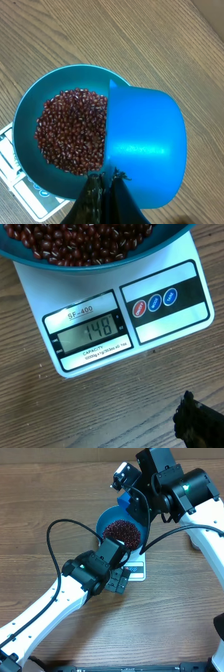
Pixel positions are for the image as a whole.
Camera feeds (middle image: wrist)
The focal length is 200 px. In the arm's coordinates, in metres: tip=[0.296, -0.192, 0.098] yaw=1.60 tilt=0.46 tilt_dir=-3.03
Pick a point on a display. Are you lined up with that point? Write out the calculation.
Display: pixel (91, 333)
Where the gripper would land: (88, 373)
Gap right in the picture ≈ 0.002 m
Gap up in the picture ≈ 0.037 m
Picture right, in the arm's axes = (cos(yaw), sin(yaw)) = (cos(1.60), sin(1.60)) = (-0.029, 1.000)
Picture up, in the arm's axes = (-sin(yaw), cos(yaw)) = (-1.000, -0.029)
Move = gap right · picture right + gap up · picture up = 0.002 · (-0.029, 1.000) + 0.037 · (-1.000, -0.029) = (-0.037, 0.001) m
Target = tip + move = (0.296, -0.192) + (-0.037, 0.001) = (0.259, -0.191) m
Distance to move = √((-0.037)² + 0.001²) = 0.037 m
Lined up (within 0.02 m)? 0.037 ≥ 0.02, so no
